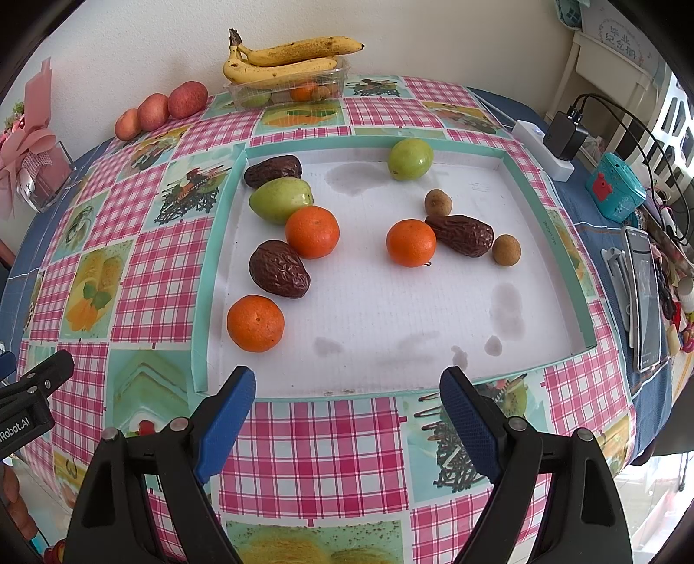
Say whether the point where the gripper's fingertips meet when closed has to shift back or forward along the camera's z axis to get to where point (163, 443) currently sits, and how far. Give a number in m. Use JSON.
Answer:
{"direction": "back", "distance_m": 0.072}

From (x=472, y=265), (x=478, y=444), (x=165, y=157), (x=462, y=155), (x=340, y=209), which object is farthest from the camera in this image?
(x=165, y=157)

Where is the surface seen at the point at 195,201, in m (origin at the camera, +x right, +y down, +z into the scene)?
(-0.160, -0.103, 0.239)

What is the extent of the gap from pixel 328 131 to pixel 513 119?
0.363 metres

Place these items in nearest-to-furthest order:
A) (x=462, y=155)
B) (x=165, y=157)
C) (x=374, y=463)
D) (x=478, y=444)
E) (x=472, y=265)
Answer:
(x=478, y=444) → (x=374, y=463) → (x=472, y=265) → (x=462, y=155) → (x=165, y=157)

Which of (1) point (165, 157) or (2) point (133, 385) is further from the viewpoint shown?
(1) point (165, 157)

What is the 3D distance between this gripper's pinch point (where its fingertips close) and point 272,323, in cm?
5.6

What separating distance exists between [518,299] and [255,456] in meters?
0.229

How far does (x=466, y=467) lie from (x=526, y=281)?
0.160m

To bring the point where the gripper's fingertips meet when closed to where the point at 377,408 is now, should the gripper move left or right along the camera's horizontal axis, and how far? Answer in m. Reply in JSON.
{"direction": "right", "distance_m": 0.019}

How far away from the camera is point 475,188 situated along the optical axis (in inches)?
9.43

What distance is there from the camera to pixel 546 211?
7.61 inches

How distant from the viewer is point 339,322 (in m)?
0.181

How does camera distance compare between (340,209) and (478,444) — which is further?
(340,209)

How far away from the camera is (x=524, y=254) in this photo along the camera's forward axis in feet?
0.677

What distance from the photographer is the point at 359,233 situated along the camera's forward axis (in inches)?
8.34

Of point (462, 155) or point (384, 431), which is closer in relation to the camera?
point (384, 431)

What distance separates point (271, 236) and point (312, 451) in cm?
16.6

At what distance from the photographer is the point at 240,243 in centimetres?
21.0

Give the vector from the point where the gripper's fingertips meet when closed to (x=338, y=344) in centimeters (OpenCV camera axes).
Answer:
(-0.6, -0.6, 4.6)

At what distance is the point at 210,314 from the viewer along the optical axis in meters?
0.170

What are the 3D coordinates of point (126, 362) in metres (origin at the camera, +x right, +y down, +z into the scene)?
(-0.189, 0.055, 0.166)

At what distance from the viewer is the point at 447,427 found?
0.151 m

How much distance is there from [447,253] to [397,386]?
0.373ft

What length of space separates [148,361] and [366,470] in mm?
185

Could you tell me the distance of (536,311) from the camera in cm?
18.3

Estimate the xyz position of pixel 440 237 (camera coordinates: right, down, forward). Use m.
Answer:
(0.073, -0.047, 0.194)
